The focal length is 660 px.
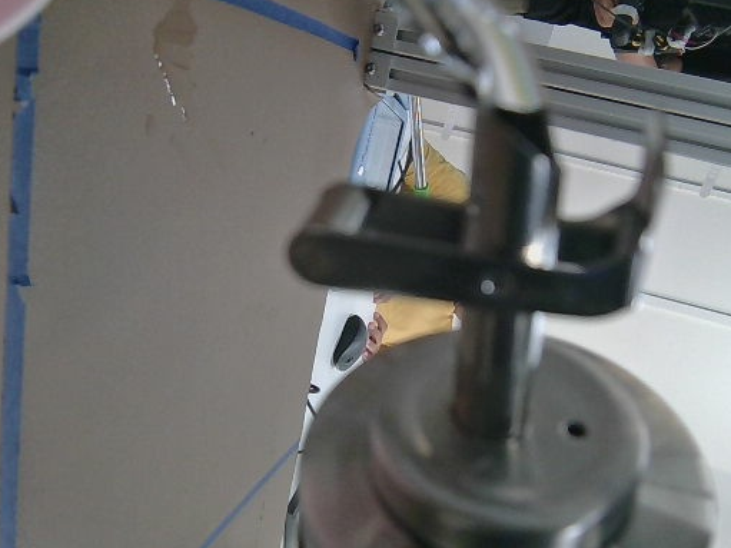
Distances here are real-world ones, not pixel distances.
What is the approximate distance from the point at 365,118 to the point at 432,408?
1.695 feet

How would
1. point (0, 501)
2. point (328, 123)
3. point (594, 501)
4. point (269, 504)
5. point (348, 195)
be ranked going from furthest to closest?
point (269, 504), point (328, 123), point (0, 501), point (348, 195), point (594, 501)

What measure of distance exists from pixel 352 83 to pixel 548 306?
48.4 centimetres

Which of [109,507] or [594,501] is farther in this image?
[109,507]

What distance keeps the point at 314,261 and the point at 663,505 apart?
0.09 meters

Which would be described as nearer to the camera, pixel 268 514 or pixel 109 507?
pixel 109 507

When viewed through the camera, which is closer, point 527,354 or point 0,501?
point 527,354

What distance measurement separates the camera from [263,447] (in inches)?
23.81

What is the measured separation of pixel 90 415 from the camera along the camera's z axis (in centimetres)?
33.5

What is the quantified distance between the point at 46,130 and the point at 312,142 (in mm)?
281

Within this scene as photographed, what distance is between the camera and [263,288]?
50.7 centimetres

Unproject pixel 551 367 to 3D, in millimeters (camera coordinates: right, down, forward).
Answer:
(44, 22, 154)

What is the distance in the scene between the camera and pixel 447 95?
0.56m

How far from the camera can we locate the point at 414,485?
0.427ft

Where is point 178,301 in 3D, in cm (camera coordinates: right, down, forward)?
(-10.8, 1.6, 38.9)

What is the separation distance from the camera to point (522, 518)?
121mm

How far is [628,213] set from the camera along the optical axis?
13.1 cm

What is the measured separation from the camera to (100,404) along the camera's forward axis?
1.118 feet

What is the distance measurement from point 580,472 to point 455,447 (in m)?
0.03

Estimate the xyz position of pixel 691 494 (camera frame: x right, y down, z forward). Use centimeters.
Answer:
(6.7, 4.5, 13.1)

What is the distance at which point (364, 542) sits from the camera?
0.427 feet

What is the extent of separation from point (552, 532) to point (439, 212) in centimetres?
6.8

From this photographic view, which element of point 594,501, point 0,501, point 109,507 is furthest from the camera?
point 109,507
